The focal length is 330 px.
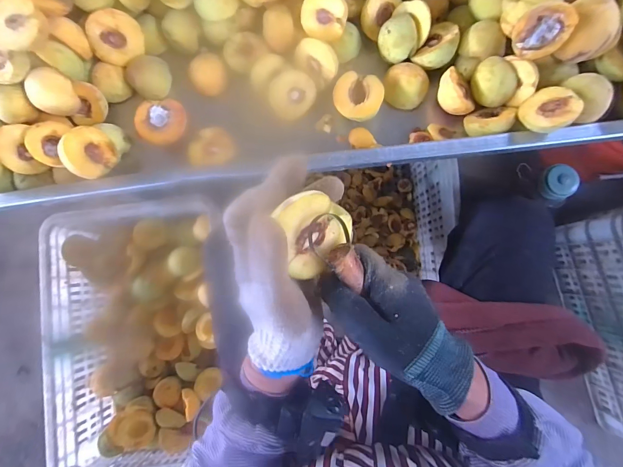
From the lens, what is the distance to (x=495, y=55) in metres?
0.451

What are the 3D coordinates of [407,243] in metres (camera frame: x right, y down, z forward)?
(0.252, 0.025, 0.876)

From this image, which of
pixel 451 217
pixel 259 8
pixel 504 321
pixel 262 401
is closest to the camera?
pixel 262 401

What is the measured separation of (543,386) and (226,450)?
91.5 centimetres

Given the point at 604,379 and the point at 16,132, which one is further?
the point at 604,379

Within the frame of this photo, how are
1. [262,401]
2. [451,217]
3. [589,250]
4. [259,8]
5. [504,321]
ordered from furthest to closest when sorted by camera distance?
1. [589,250]
2. [451,217]
3. [259,8]
4. [504,321]
5. [262,401]

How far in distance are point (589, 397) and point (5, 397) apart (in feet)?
5.056

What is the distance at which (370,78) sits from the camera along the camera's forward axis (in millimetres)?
473

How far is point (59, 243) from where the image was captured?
69.0 centimetres

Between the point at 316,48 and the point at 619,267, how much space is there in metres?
0.720

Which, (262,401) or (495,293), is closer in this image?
(262,401)

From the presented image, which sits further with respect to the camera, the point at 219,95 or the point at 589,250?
the point at 589,250

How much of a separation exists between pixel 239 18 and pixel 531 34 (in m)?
0.398

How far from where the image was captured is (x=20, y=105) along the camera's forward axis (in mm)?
479

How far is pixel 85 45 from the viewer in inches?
19.24

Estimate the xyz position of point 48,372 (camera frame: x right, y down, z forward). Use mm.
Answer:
(-499, 264, 631)

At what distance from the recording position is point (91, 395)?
72.0 centimetres

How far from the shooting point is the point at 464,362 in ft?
0.782

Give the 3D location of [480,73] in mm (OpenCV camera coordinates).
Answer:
(229, -216, 449)

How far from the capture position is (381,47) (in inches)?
19.42

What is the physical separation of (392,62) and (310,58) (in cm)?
12.4

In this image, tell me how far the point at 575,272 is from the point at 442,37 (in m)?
0.677

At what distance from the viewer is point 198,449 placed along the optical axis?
301mm
